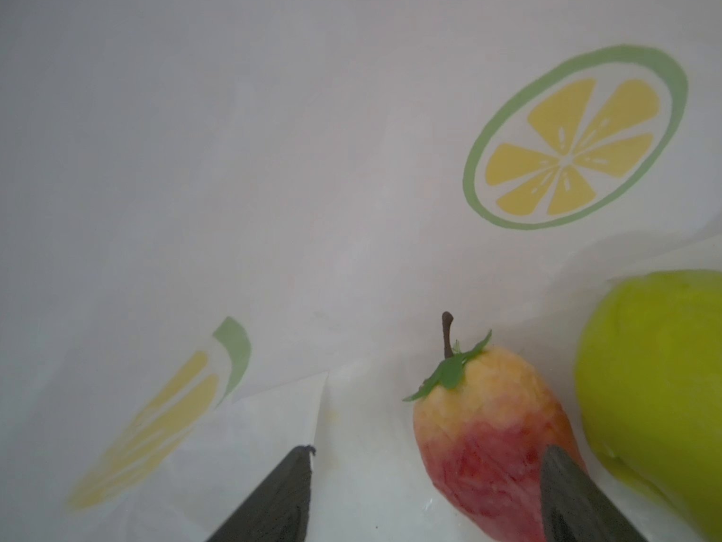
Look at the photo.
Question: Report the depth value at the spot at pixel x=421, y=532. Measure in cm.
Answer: 14.1cm

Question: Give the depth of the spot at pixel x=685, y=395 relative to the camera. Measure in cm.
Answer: 6.7cm

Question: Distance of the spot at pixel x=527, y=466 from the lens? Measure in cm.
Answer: 9.1cm

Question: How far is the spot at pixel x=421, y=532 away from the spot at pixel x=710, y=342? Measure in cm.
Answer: 13.5cm

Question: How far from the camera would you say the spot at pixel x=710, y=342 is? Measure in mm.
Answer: 65mm

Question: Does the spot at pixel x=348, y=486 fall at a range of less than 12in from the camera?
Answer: Yes

